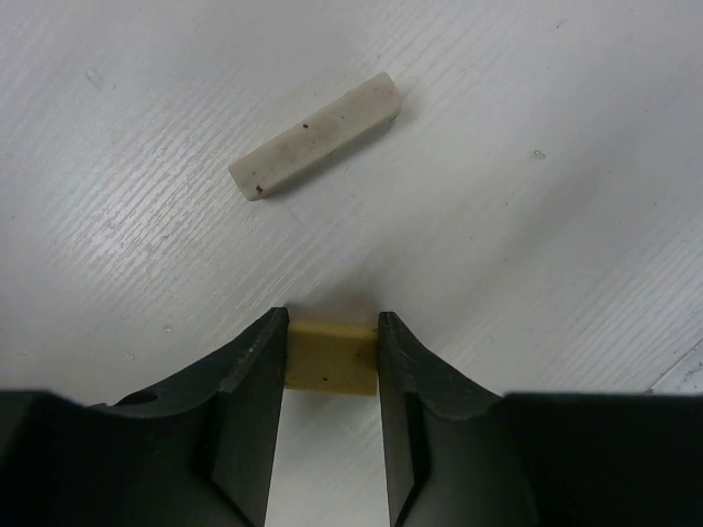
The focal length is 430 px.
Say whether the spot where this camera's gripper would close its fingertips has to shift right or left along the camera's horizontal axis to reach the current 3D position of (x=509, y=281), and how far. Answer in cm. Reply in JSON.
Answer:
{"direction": "right", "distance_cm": 6.2}

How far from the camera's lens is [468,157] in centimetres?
14.3

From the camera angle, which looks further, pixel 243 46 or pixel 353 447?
pixel 353 447

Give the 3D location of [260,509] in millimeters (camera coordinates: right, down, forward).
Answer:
(-21, 59, 105)

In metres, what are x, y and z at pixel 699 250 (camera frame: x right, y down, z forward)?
(0.124, -0.007, 0.150)

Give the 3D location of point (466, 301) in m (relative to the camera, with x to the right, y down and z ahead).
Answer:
(0.042, 0.011, 0.151)

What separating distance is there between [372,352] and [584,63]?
0.386 ft

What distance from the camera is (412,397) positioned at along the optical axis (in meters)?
0.076

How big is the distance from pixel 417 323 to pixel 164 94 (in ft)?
0.373

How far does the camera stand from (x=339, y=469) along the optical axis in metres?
0.160

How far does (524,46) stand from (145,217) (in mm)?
137

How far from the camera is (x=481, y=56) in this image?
13.8 cm

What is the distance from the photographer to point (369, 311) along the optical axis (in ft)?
0.493

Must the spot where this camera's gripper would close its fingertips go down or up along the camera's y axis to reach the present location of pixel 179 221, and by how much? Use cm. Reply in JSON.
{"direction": "up", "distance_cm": 3.3}

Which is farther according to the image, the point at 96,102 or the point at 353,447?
the point at 353,447

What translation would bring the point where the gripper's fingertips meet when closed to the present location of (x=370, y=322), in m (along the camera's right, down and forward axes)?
(0.014, 0.001, 0.001)

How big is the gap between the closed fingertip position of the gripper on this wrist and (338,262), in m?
0.020

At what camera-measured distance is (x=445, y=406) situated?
0.069 metres

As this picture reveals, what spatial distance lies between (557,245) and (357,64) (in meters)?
0.091

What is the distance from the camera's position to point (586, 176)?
0.475ft

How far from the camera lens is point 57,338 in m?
0.149

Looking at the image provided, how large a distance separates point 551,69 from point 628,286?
0.080 metres

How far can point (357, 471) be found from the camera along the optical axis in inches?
6.30

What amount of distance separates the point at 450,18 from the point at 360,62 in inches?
1.25
